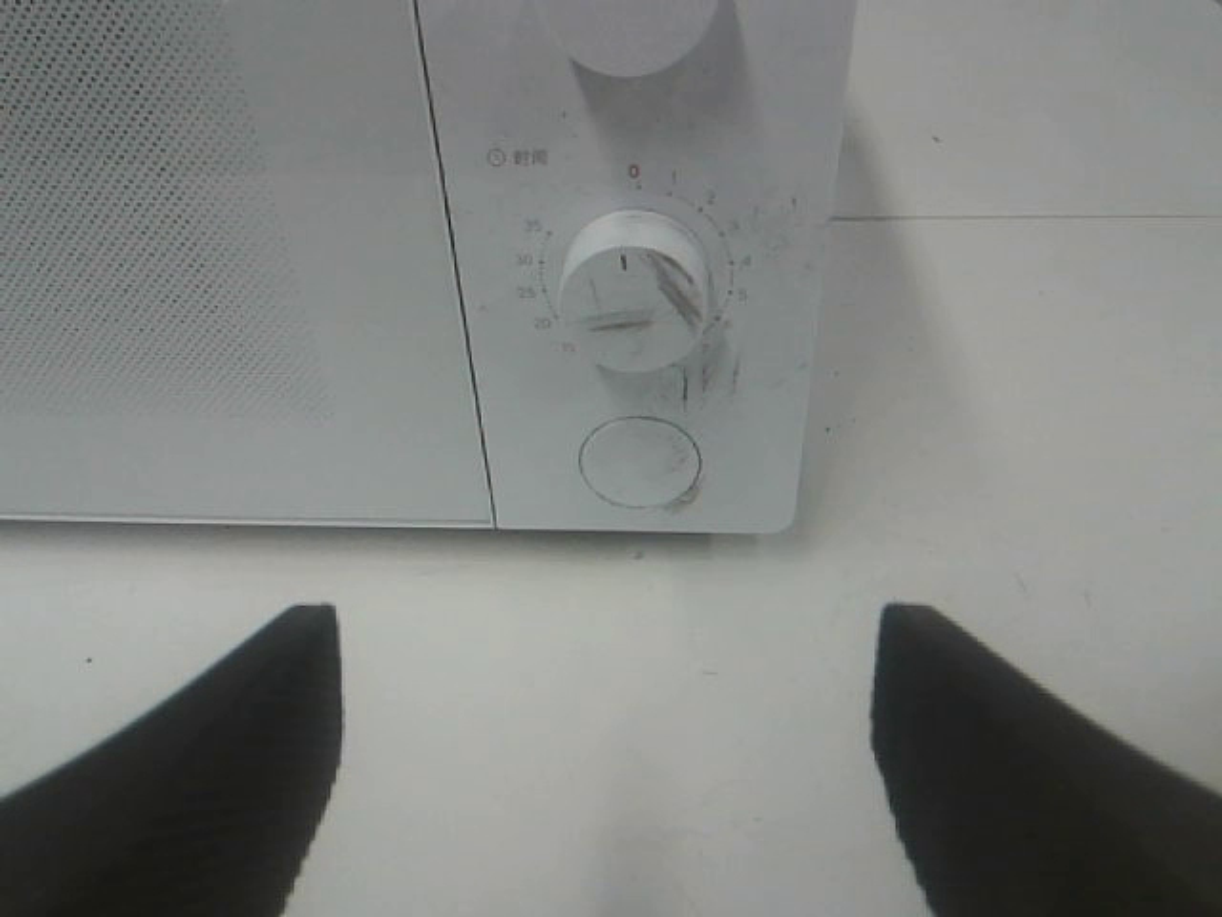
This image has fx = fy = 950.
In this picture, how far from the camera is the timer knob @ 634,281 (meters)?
0.225

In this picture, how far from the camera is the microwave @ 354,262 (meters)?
0.249

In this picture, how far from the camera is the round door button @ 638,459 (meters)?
0.282

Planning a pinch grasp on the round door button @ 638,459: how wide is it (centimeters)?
3.5

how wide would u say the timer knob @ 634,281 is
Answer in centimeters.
3.6

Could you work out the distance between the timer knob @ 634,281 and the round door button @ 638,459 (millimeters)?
72

